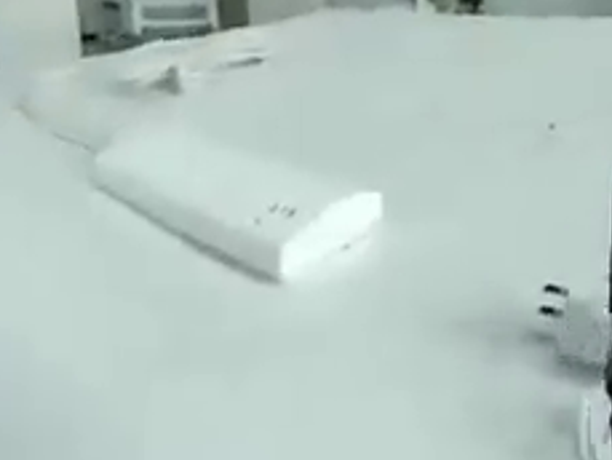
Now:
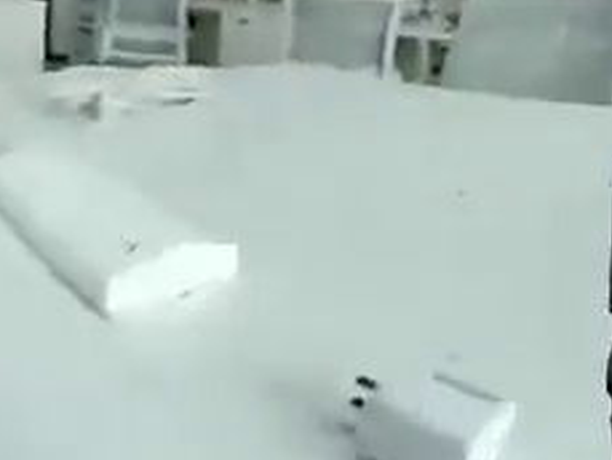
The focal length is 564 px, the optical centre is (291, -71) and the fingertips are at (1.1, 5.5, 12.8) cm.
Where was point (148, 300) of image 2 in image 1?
[315, 259]
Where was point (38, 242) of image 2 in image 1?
[176, 221]
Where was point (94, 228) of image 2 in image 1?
[238, 200]
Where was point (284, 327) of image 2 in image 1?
[445, 259]
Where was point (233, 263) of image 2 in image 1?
[379, 209]
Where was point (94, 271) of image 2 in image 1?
[260, 240]
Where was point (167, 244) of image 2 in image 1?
[321, 204]
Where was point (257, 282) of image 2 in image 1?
[403, 223]
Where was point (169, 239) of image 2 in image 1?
[322, 199]
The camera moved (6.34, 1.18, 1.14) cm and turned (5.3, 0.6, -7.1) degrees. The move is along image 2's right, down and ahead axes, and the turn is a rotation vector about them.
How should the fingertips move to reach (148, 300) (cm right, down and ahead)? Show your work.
Match in image 1: (315, 259)
Lens distortion: too large to triangulate
Depth by eye: about 25.2 cm
Right of the camera: about -7.8 cm
Down from the camera: about 20.3 cm
From the fingertips = (right, down, depth) - fingertips = (-7.8, 20.3, 25.2) - (1.1, 5.5, 12.8) = (-8.9, 14.8, 12.4) cm
Between the fingers? no
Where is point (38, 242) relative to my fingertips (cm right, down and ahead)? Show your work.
Match in image 1: (176, 221)
Lens distortion: too large to triangulate
Depth by eye: about 28.5 cm
Right of the camera: about -15.7 cm
Down from the camera: about 19.4 cm
From the fingertips = (right, down, depth) - fingertips = (-15.7, 19.4, 28.5) - (1.1, 5.5, 12.8) = (-16.8, 13.9, 15.7) cm
Between the fingers? no
